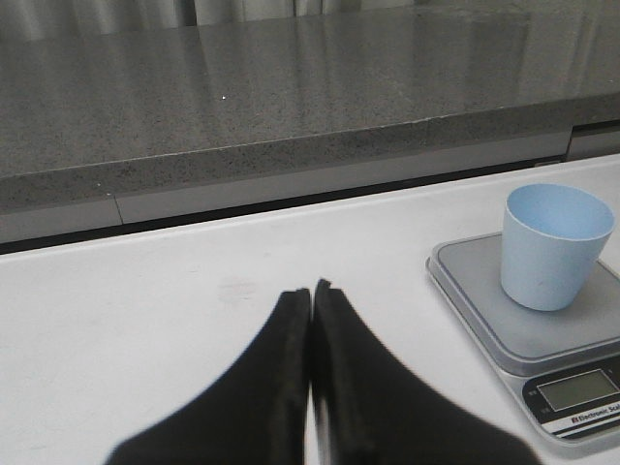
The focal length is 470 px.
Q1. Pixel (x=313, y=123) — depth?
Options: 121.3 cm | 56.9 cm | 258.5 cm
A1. 56.9 cm

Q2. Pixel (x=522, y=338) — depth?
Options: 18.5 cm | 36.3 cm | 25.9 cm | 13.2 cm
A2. 36.3 cm

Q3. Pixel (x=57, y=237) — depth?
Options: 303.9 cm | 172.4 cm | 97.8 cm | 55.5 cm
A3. 55.5 cm

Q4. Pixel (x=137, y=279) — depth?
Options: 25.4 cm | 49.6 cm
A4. 49.6 cm

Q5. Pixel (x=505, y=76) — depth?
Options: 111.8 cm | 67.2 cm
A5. 67.2 cm

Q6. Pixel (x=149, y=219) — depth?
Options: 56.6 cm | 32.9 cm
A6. 56.6 cm

